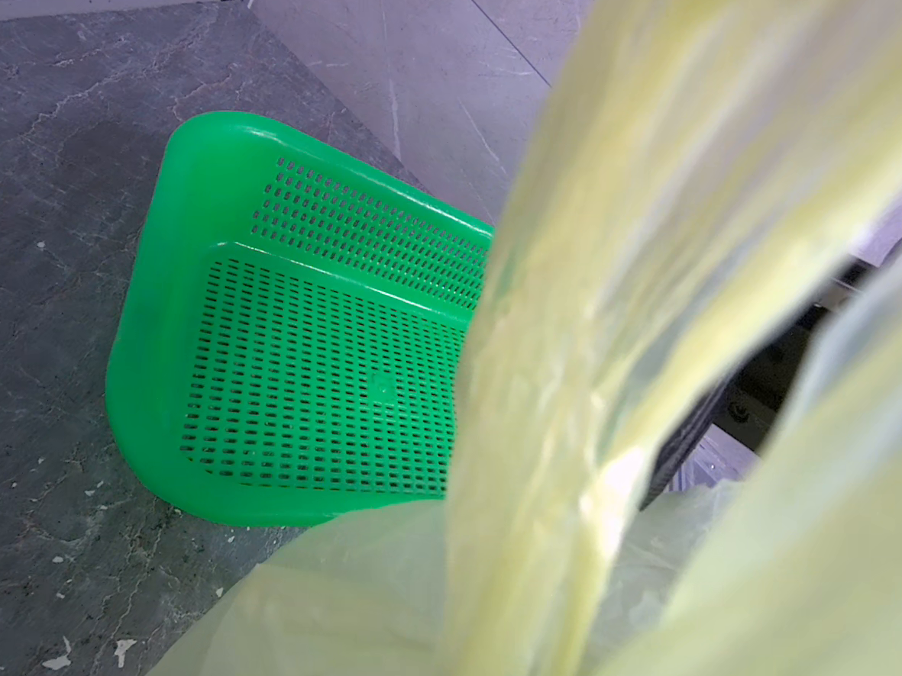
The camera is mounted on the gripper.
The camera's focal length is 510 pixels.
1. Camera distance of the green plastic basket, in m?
The camera is 0.407 meters from the green plastic basket.
